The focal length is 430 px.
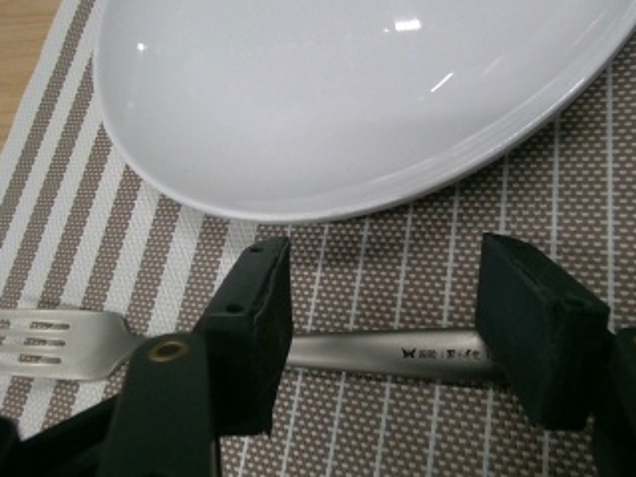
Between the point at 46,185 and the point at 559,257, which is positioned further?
the point at 46,185

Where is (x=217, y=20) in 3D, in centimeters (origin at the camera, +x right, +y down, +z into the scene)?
(-4.0, -8.8, 17.7)

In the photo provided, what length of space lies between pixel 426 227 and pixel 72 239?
13.9cm

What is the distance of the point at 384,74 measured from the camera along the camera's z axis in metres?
0.140

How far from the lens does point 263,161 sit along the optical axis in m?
0.143

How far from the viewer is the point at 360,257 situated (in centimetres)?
12.6

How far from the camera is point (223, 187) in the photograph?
0.136 meters

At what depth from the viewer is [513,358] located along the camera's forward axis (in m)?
0.076

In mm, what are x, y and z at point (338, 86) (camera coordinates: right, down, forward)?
(7, -51, 146)

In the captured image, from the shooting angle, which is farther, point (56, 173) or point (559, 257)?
point (56, 173)

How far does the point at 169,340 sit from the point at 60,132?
17.4 centimetres

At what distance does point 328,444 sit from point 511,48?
0.402 feet

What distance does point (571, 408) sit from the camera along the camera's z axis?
0.067 meters

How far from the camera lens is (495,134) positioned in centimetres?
10.0

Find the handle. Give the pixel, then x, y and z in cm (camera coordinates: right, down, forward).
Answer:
[398, 356], at (2.0, 3.0, 10.7)

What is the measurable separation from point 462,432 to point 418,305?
3.3 centimetres

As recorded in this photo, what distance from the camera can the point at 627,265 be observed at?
0.098 meters

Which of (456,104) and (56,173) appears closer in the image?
(456,104)
